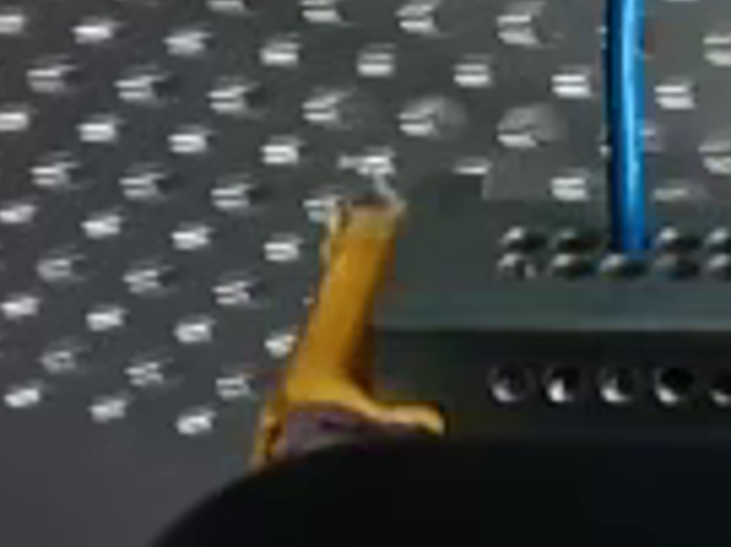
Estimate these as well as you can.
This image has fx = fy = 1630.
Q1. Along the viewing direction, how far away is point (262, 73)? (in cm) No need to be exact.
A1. 33 cm.

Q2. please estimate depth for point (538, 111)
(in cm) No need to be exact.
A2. 31 cm.

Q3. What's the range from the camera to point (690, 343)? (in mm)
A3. 111 mm.

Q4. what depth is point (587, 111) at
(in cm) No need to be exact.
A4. 30 cm.

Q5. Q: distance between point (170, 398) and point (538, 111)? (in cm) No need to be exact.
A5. 10 cm.

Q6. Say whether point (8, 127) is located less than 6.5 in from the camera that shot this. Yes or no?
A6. No.

